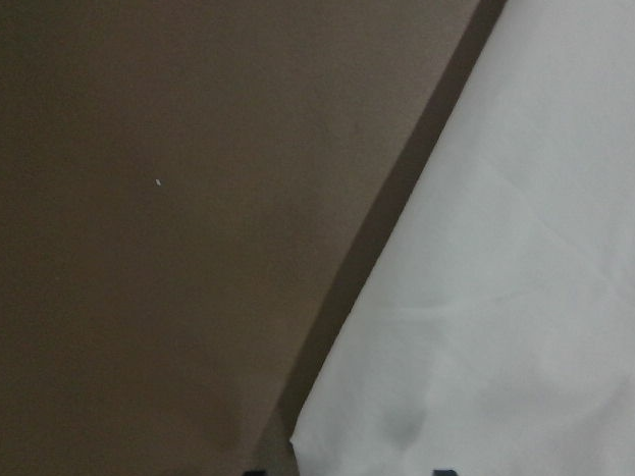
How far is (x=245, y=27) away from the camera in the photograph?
162mm

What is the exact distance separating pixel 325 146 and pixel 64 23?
9.1 cm

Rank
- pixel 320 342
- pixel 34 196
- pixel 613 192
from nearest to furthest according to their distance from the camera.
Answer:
pixel 34 196 → pixel 320 342 → pixel 613 192

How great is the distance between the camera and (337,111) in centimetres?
17.4

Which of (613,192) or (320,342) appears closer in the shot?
(320,342)

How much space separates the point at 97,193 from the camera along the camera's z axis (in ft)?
0.49

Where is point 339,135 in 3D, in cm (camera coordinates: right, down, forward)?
(0.8, -3.8, 17.4)

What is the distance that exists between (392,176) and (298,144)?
0.127 feet

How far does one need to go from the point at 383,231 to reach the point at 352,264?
0.02 metres

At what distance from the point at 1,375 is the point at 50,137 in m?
0.07

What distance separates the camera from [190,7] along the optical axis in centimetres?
15.6

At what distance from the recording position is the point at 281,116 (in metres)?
0.17

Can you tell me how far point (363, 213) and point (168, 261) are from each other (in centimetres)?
7.1

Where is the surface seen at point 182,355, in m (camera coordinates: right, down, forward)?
(-0.045, 0.039, 0.159)

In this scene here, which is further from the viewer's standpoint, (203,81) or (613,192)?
(613,192)

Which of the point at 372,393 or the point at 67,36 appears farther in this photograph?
the point at 372,393

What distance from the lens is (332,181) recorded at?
0.17 m

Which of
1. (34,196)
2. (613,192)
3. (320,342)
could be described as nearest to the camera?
(34,196)

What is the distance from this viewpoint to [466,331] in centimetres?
18.9

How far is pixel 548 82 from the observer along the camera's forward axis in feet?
0.65

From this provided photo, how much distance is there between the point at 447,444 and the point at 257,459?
0.08 m

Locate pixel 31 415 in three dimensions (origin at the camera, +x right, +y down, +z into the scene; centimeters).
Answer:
(-8.8, 5.5, 14.5)

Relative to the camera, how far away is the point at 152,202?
0.507ft
